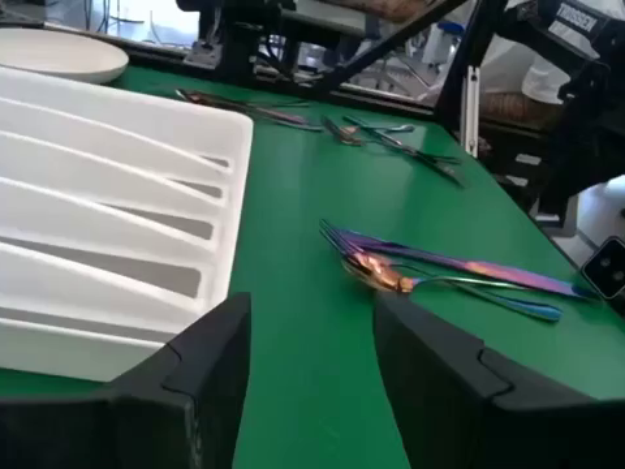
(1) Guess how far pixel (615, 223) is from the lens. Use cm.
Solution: 283.3 centimeters
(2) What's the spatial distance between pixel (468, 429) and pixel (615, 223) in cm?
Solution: 336.1 centimeters
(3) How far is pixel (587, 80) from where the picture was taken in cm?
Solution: 72.9 centimeters
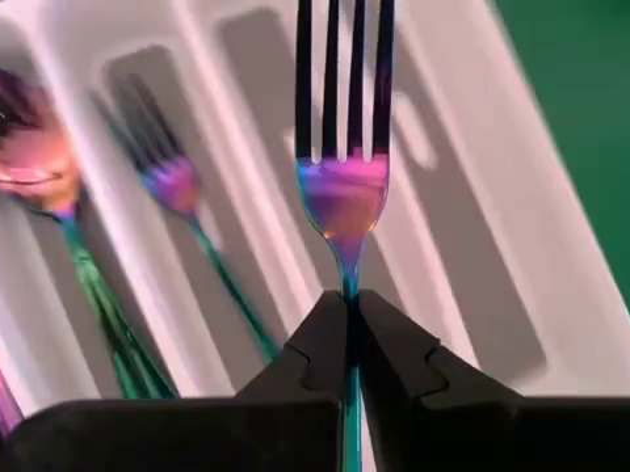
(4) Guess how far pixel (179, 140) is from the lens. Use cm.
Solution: 21.2 centimeters
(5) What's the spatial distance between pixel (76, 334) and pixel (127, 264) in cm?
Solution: 4.4 centimeters
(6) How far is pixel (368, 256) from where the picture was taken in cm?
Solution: 22.2 centimeters
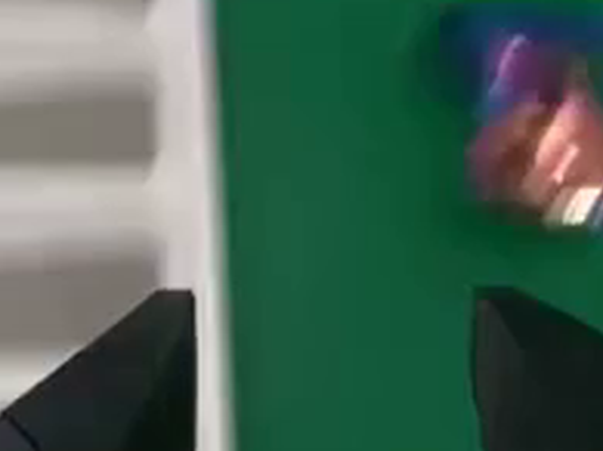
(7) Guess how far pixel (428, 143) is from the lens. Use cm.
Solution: 34.7 centimeters
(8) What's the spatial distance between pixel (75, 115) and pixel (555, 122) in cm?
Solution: 16.3 centimeters
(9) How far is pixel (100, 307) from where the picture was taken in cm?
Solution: 31.9 centimeters
